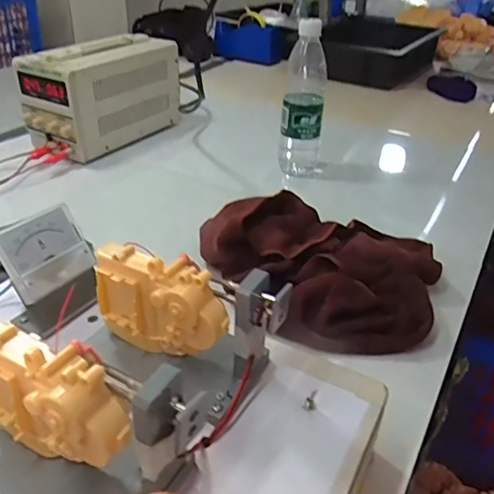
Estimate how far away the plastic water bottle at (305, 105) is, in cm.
74.5
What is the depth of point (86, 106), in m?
0.802
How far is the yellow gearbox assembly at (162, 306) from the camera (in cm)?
32.7
